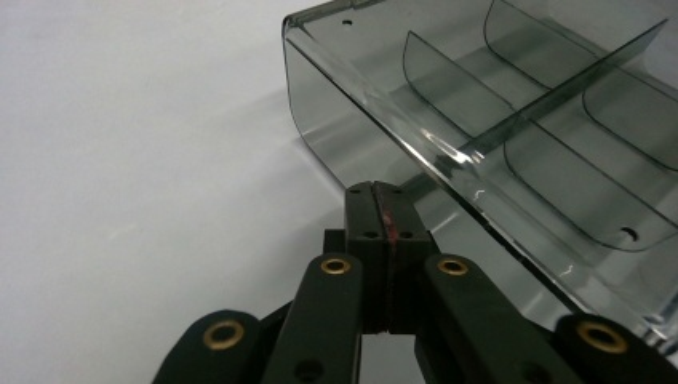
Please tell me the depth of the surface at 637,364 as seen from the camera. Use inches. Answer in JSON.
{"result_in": 2}
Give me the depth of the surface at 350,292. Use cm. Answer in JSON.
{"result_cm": 7}
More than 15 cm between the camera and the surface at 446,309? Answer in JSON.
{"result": false}
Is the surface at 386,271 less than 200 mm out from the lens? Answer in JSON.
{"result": true}
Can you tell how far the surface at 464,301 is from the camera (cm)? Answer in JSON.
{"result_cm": 6}
